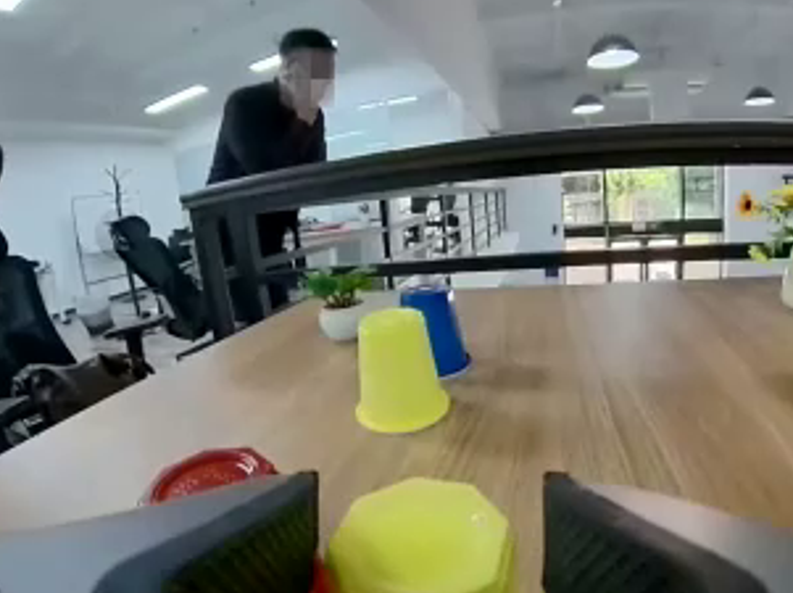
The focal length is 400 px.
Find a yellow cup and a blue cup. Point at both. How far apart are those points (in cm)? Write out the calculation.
Yellow cup: at (401, 399), depth ≈ 27.8 cm
Blue cup: at (430, 299), depth ≈ 35.6 cm
Difference in the image plane ≈ 7.2 cm
Depth difference = 35.6 - 27.8 = 7.8 cm
Total distance = √(difference in the image plane² + depth difference²) = √(7.2² + 7.8²) = 10.6 cm
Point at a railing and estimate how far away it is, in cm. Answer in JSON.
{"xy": [372, 169], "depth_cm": 79.3}
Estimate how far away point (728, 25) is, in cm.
429.7
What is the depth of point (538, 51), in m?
5.73
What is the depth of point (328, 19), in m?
4.50
